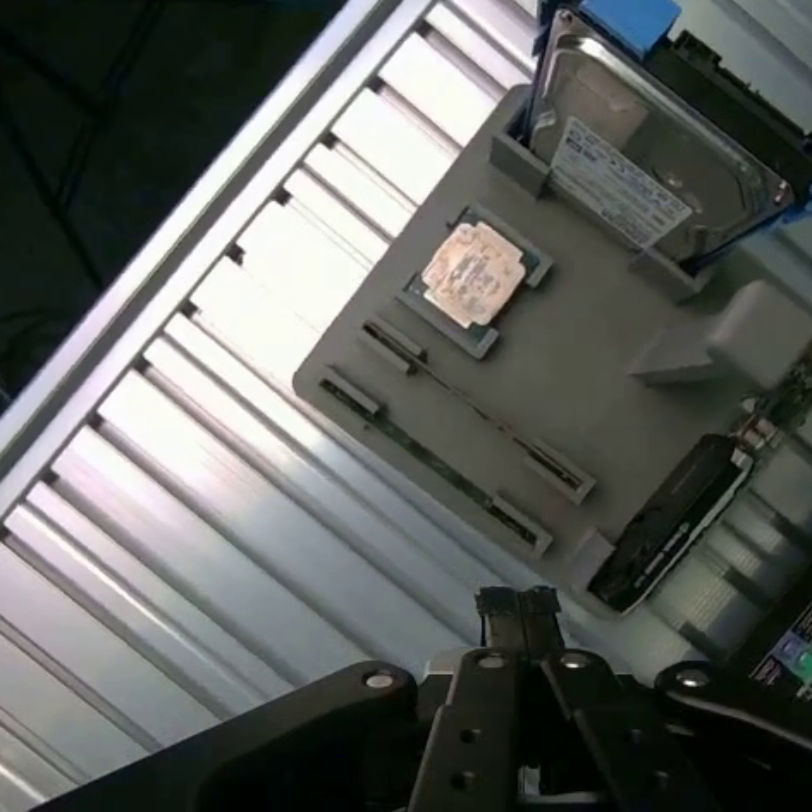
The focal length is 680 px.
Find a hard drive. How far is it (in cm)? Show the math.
Location: (661, 145)
Endpoints: (544, 55), (769, 221)
Apparent span = √((769 − 544)² + (221 − 55)²) = 280 px
Physical span ≈ 10.2 cm
Distance from the camera = focal length × physical span / apparent span = 680 × 10.2 / 280 = 24.8 cm
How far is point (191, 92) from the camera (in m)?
1.142
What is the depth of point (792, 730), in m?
0.088
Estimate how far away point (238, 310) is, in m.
0.367
